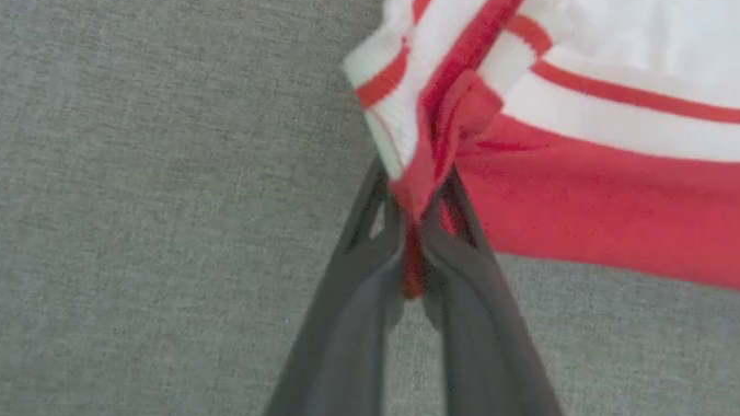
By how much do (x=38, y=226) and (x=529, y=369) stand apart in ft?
0.463

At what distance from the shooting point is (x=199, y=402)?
16.2cm

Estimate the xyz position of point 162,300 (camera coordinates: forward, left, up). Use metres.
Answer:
(0.158, 0.059, -0.026)

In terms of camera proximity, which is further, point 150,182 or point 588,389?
point 588,389

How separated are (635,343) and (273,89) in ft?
0.481

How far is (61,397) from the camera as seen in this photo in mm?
155

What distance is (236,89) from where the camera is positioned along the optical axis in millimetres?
161

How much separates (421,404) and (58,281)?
11.1 cm

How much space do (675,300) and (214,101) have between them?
16.8 centimetres

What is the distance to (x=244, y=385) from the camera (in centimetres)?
16.3

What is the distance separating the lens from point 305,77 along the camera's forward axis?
0.165 meters

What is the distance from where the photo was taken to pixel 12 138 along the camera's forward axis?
151 millimetres

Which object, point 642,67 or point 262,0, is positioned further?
point 262,0

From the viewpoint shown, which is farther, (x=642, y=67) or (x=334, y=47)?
(x=334, y=47)

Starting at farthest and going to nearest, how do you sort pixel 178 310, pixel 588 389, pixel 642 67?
pixel 588 389 > pixel 178 310 > pixel 642 67

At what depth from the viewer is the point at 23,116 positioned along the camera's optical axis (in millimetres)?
152

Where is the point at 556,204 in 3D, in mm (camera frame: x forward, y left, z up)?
(155, -54, 1)

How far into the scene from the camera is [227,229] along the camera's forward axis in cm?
16.0

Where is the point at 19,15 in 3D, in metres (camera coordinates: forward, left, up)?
(0.152, 0.103, 0.056)

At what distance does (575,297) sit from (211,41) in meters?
0.143

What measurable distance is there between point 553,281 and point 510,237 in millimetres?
34

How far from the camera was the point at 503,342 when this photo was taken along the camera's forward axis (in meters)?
0.071

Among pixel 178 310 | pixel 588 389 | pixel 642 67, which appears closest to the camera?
pixel 642 67
